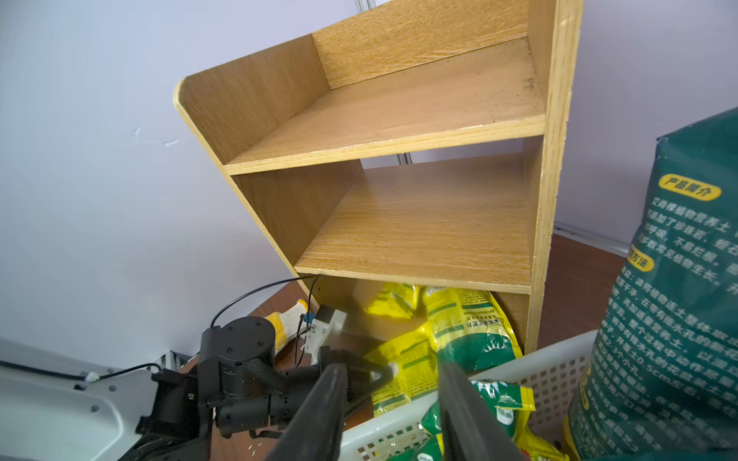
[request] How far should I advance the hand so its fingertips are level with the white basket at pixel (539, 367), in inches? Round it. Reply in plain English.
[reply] To be level with the white basket at pixel (539, 367), the gripper must still advance 4 in.
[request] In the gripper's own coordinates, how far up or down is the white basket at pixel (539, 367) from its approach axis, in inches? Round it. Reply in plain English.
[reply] For the arm to point straight at the white basket at pixel (539, 367), its up/down shift in the end effector's frame is 6 in down.
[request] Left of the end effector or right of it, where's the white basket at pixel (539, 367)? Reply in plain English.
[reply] Measured against the claw, the white basket at pixel (539, 367) lies right.
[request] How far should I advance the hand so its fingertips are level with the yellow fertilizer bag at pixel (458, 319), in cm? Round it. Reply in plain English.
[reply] In the pointing direction, the distance still to close between the jaws and the yellow fertilizer bag at pixel (458, 319) is 23 cm.
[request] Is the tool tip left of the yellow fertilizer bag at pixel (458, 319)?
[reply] yes
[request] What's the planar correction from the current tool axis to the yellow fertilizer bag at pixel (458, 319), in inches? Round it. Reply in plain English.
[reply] To center the yellow fertilizer bag at pixel (458, 319) on the tool axis, the gripper moves 5 in right and 8 in down.
